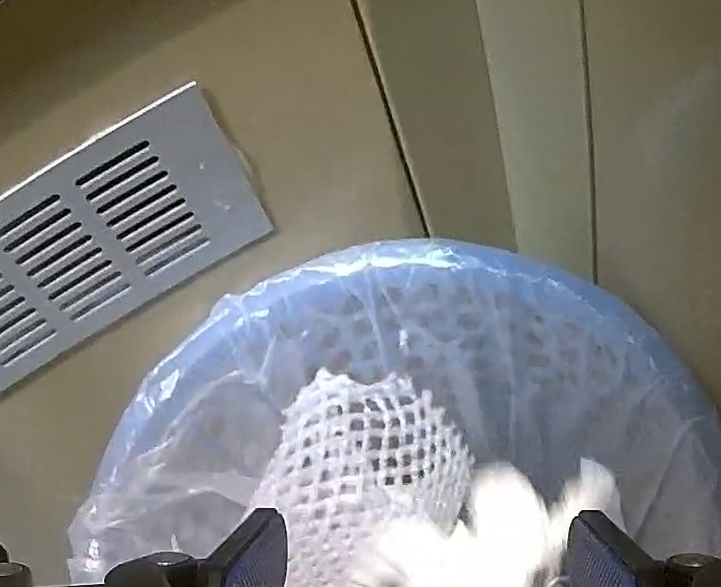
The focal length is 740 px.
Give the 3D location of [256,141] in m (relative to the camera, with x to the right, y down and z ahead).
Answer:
(-0.038, -0.056, 0.272)

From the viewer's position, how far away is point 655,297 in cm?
24.6

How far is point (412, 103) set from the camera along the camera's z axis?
28.8cm

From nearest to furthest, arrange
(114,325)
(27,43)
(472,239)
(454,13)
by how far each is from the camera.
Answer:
(27,43) → (454,13) → (114,325) → (472,239)

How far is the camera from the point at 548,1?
0.698ft

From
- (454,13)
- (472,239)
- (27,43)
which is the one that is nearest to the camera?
(27,43)

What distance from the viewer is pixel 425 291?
31.2cm

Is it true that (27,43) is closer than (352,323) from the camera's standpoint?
Yes

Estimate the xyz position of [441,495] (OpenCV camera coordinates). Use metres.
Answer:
(0.035, 0.087, 0.319)

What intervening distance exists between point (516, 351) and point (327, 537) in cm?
11.5

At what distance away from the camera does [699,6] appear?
142 mm

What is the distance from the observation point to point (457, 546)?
0.306 meters

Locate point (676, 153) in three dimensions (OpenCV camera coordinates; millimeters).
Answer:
(83, -38, 186)

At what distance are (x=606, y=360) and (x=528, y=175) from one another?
87 millimetres

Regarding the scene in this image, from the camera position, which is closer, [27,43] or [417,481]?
[27,43]

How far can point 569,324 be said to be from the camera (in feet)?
0.922

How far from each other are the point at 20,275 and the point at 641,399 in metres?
0.234

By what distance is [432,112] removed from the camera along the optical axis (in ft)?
0.968

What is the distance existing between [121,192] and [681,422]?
21.0 centimetres

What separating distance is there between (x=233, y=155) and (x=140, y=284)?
0.216 feet

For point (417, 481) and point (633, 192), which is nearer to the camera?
point (633, 192)

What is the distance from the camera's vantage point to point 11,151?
0.762 ft

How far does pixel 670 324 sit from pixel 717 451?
4.6cm
